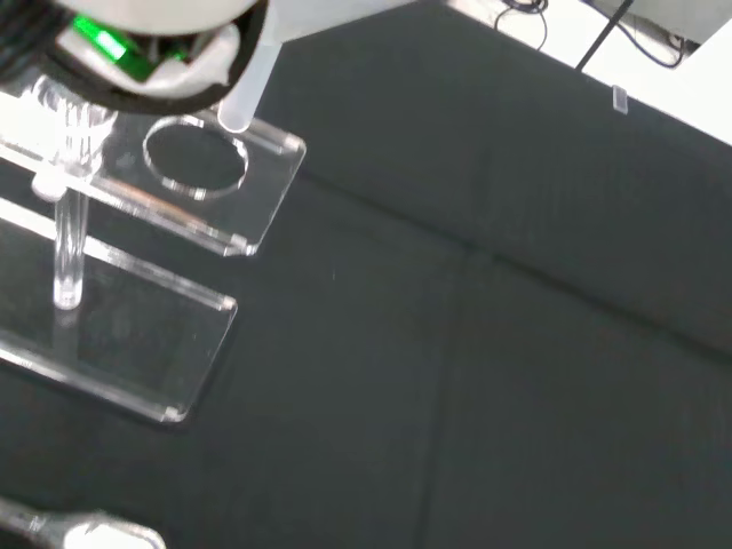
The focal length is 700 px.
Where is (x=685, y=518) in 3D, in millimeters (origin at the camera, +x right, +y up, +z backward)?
(246, -189, -548)

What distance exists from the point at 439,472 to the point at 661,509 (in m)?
0.189

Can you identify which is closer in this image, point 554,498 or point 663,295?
point 554,498

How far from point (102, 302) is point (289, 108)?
253mm

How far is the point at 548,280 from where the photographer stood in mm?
628

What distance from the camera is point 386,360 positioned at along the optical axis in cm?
52.0

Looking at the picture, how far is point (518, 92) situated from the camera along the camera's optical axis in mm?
762

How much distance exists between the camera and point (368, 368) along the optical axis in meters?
0.511

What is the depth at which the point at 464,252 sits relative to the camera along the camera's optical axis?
0.608m

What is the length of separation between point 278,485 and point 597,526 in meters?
0.240

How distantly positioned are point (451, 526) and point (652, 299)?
325 mm

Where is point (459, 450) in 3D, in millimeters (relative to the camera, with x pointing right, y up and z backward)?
(65, -126, -504)

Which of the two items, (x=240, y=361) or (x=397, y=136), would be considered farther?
(x=397, y=136)

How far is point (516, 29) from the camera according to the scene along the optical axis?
5.842 feet

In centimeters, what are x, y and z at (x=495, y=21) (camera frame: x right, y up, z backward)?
(31.7, 63.9, -176.3)

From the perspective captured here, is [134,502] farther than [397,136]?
No

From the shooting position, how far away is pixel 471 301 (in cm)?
58.2

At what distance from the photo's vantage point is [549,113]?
762 mm

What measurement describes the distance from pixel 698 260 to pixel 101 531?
2.009 feet

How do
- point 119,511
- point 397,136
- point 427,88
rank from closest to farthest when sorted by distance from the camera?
point 119,511 < point 397,136 < point 427,88

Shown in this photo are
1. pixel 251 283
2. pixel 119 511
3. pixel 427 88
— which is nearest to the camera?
pixel 119 511

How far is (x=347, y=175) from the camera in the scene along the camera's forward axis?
23.75 inches

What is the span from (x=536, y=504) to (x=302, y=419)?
0.181 m
